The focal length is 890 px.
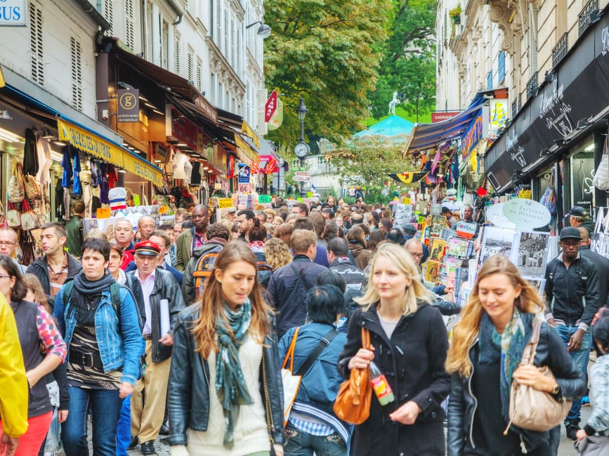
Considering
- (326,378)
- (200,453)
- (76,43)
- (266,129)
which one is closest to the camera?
(200,453)

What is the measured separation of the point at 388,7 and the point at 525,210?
41.9 metres

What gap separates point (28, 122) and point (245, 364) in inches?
324

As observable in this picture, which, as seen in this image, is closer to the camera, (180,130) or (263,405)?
(263,405)

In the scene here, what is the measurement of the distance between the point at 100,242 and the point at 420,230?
17374 mm

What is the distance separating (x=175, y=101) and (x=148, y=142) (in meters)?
1.89

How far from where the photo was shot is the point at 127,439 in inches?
306

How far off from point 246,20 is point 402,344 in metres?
41.7

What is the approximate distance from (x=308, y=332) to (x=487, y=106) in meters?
18.3

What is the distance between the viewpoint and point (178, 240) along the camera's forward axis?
1172cm

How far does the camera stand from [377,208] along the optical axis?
3380 centimetres

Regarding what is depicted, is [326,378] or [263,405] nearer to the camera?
[263,405]

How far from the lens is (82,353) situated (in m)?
6.54

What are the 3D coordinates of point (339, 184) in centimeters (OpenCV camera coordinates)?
(291, -364, 7349)

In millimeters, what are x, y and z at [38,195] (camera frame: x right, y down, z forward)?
(-3563, -437, 11872)

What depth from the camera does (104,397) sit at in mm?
6576

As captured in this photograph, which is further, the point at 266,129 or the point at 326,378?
the point at 266,129

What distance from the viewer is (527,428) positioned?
4531 mm

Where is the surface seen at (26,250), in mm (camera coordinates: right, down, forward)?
(-3701, 294, 11802)

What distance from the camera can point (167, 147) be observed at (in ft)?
76.4

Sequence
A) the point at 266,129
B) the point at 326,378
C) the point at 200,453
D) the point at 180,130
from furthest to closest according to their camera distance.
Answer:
the point at 266,129 → the point at 180,130 → the point at 326,378 → the point at 200,453

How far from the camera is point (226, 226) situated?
1012cm

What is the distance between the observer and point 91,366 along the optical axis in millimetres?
6513
